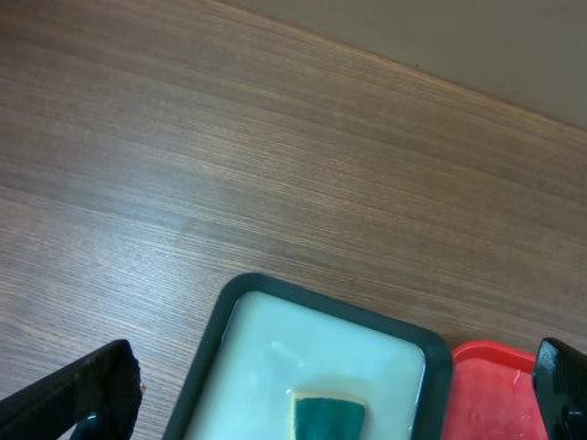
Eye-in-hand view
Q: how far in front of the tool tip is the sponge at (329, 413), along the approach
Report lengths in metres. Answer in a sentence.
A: In the gripper's forward direction, the gap from the tips to the sponge at (329, 413) measures 0.13 m.
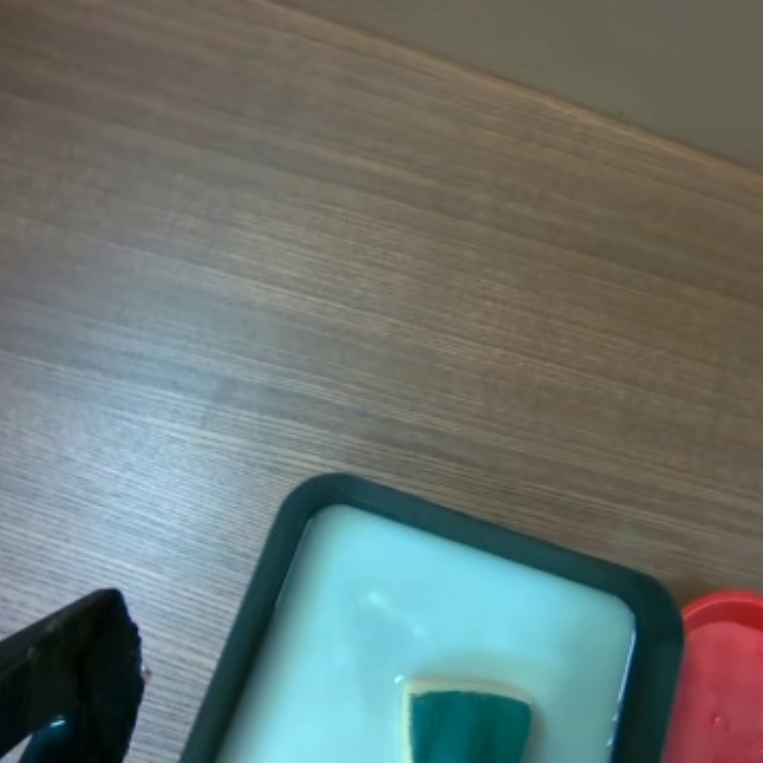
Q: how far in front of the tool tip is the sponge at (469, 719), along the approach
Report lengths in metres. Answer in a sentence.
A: In the gripper's forward direction, the gap from the tips to the sponge at (469, 719) measures 0.13 m.
